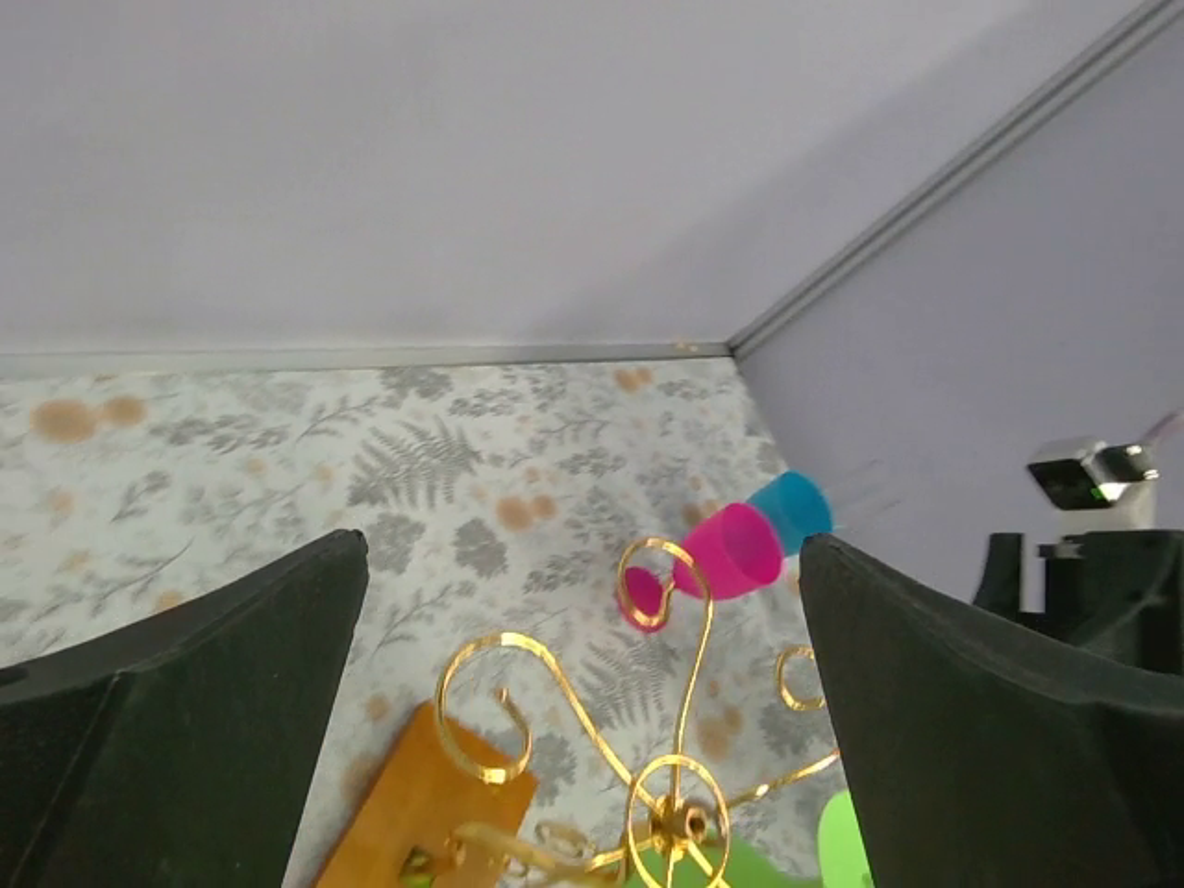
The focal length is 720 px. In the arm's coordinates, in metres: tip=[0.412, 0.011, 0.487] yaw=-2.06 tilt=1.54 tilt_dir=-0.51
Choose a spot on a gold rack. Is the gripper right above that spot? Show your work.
Gold rack: at (676, 824)
Where the gripper would land: (177, 852)
Offset right in the image ≈ 0.147 m
Offset up in the image ≈ -0.016 m (as if seen from straight overhead; perspective puts the point's pixel above the landing spot)
Image right, in the arm's axes = (cos(yaw), sin(yaw)) = (cos(-2.06), sin(-2.06)) = (-0.470, -0.883)
Image up, in the arm's axes = (-sin(yaw), cos(yaw)) = (0.883, -0.470)
Move = offset right × image right + offset up × image up = 0.147 × (-0.470, -0.883) + (-0.016) × (0.883, -0.470) = (-0.083, -0.122) m
New position = tip + move = (0.412, 0.011) + (-0.083, -0.122) = (0.329, -0.111) m
Distance to move = √((-0.083)² + (-0.122)²) = 0.148 m
Lined up (within 0.02 m)? 0.148 ≥ 0.02, so no
